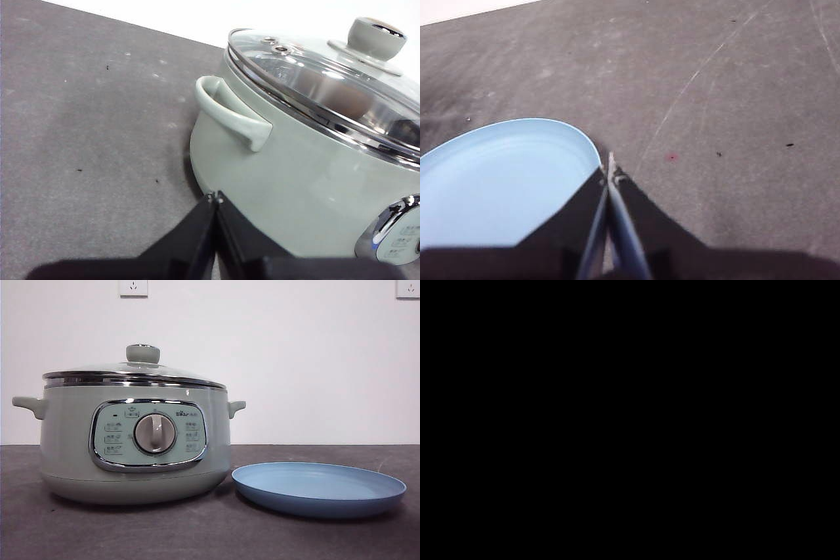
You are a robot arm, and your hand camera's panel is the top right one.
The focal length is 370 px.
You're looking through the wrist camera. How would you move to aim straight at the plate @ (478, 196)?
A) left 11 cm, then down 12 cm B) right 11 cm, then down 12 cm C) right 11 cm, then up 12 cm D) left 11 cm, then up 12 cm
A) left 11 cm, then down 12 cm
